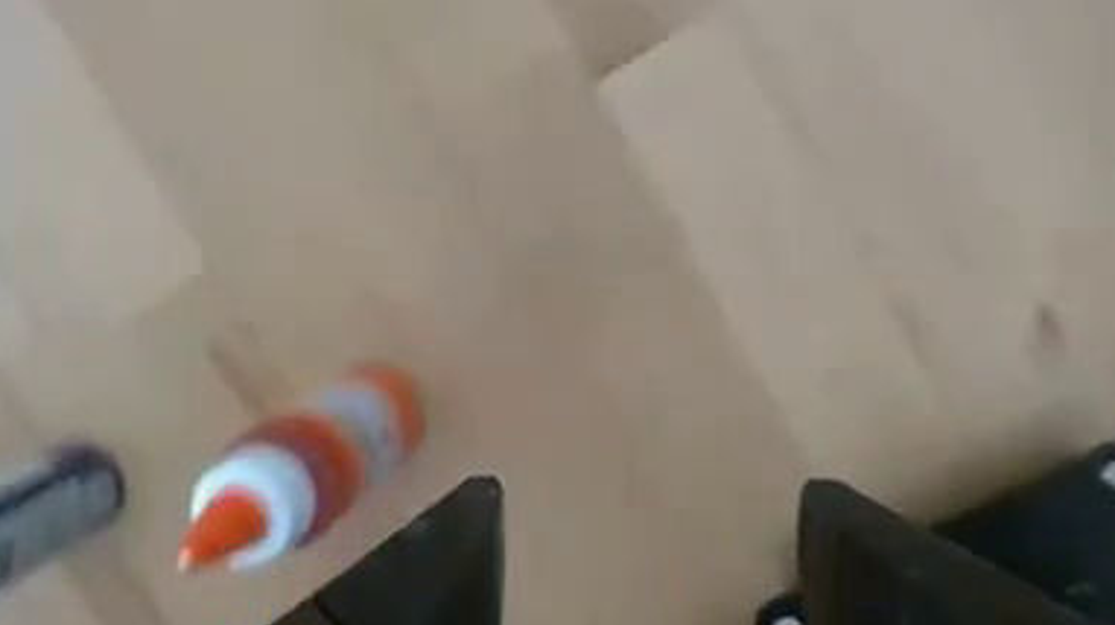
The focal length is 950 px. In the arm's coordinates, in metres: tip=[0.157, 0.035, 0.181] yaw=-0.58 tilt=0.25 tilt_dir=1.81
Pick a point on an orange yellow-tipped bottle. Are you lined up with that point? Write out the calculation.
Orange yellow-tipped bottle: pixel (293, 471)
Spot straight below the gripper: (720, 330)
Gap right in the picture ≈ -0.100 m
Gap up in the picture ≈ -0.027 m
Picture right, in the arm's axes = (cos(yaw), sin(yaw)) = (cos(-0.58), sin(-0.58)) = (0.836, -0.548)
Picture up, in the arm's axes = (-sin(yaw), cos(yaw)) = (0.548, 0.836)
Move = gap right × picture right + gap up × picture up = -0.100 × (0.836, -0.548) + (-0.027) × (0.548, 0.836) = (-0.098, 0.032) m
Target = tip + move = (0.157, 0.035) + (-0.098, 0.032) = (0.059, 0.067) m
Distance to move = √((-0.098)² + 0.032²) = 0.103 m
Lined up (within 0.02 m)? 0.103 ≥ 0.02, so no
